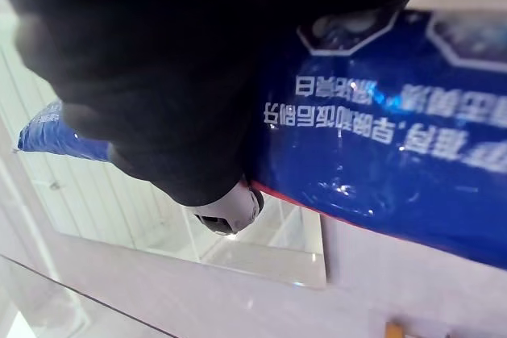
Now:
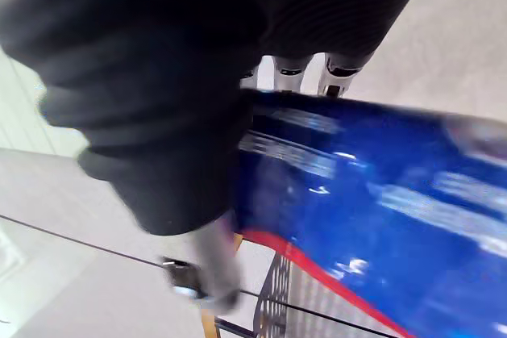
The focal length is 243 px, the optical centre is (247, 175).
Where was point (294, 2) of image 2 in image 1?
on the gripper
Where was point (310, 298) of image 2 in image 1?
out of view
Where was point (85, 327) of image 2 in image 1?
out of view
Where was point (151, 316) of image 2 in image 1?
out of view
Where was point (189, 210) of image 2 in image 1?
on the gripper
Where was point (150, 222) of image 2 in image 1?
on the gripper
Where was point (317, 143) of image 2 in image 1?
moved
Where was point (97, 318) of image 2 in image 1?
out of view
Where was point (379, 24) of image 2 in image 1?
on the gripper
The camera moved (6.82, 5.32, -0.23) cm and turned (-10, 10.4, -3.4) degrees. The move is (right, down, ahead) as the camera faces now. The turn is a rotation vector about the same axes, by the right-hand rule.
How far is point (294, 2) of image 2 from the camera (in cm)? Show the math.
In image 1: it moves with the camera, so can't triangulate
Estimated depth ≈ 5.5 cm
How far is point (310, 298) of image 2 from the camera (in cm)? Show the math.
In image 1: out of view, so can't triangulate
Estimated depth ≈ 32.7 cm
